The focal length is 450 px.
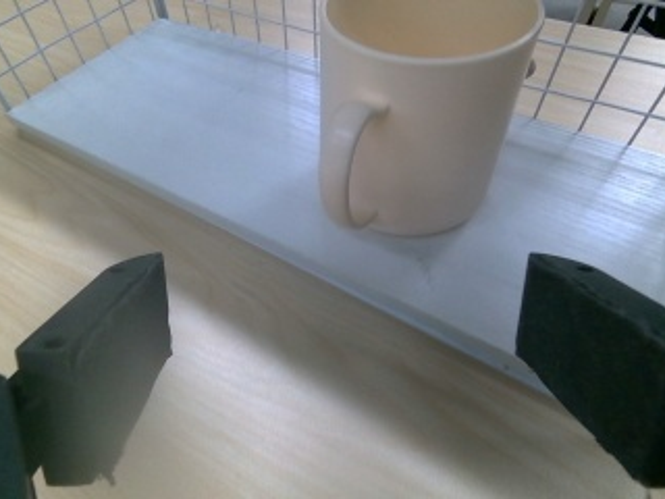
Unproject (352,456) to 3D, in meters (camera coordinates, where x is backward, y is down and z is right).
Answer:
(-0.172, 0.079, 0.007)

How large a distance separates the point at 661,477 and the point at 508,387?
120 millimetres

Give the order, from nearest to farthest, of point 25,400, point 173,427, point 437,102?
1. point 25,400
2. point 437,102
3. point 173,427

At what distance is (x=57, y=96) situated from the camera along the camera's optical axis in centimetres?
30.1

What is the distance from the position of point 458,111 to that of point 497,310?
0.084 metres

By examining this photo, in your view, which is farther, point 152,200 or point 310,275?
point 152,200

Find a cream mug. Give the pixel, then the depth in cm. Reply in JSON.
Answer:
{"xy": [424, 111], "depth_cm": 15.8}

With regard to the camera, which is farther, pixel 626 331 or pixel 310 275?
pixel 310 275

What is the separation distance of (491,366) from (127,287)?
0.522 ft

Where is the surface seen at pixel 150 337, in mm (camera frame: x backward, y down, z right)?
(-86, 17, -36)

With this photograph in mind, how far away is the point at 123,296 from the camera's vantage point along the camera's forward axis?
0.077m

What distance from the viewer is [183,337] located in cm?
20.2

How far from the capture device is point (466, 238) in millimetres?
216

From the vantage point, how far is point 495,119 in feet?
0.561

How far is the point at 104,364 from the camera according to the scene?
2.73 inches

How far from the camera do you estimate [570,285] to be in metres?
0.087

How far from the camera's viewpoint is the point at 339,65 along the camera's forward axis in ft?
0.525

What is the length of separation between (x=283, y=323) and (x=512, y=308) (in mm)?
99
